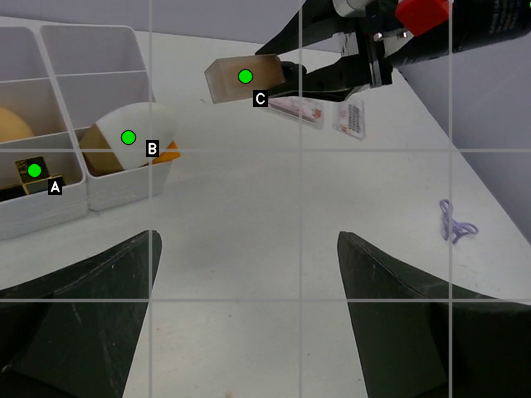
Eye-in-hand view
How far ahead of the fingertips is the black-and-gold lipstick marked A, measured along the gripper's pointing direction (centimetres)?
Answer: 11.8
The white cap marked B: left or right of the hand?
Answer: left
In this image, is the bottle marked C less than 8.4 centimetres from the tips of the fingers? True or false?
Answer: False
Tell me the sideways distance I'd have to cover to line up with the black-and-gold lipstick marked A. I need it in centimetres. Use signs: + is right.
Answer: -19.3
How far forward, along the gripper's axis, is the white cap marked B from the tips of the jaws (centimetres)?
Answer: 17.6
